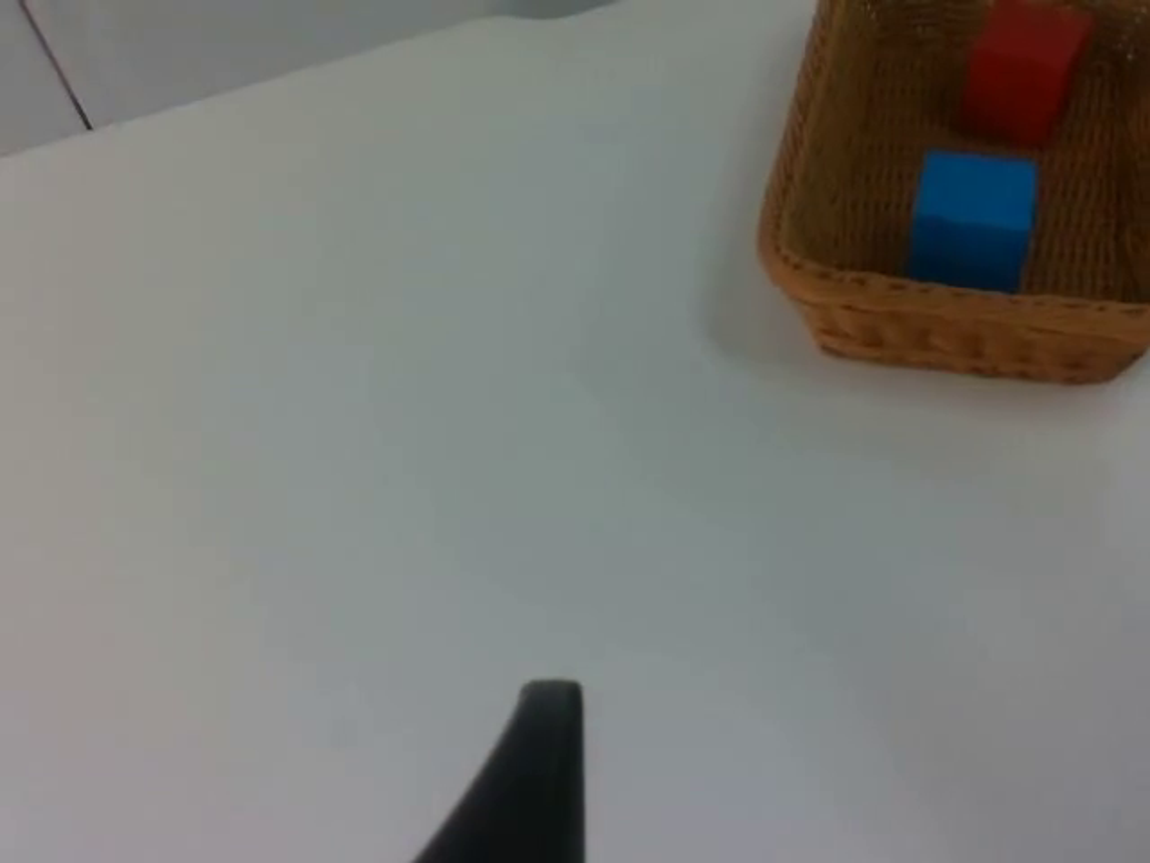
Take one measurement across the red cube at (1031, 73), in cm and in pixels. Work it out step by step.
Physical size ≈ 5.1 cm
Edges: (970, 51), (1068, 87)
Size in pixels = √((1068 − 970)² + (87 − 51)²) = 104 px
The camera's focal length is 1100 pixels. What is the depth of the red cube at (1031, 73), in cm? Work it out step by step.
Depth = focal length × physical size ÷ size in pixels = 1100 × 5.1 ÷ 104 = 53.9 cm
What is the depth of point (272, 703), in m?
0.439
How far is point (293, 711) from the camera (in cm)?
43.6
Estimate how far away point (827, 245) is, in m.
0.546
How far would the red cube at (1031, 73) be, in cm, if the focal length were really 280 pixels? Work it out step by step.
Depth = focal length × physical size ÷ size in pixels = 280 × 5.1 ÷ 104 = 13.7 cm
